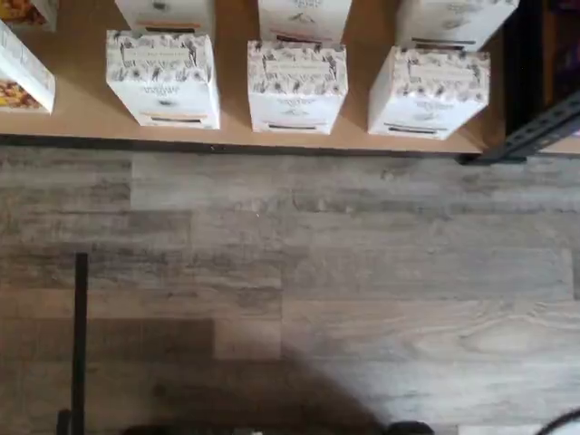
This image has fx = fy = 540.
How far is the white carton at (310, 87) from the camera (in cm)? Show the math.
Real span ≈ 12.0 cm
Edges: (248, 86), (347, 89)
Apparent span = √((347 - 248)² + (89 - 86)²) = 99 px
Depth = focal length × real span / apparent span = 540 × 12.0 / 99 = 65.5 cm
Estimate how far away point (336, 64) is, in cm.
66.4
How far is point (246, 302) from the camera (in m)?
0.879
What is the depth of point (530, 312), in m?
0.907
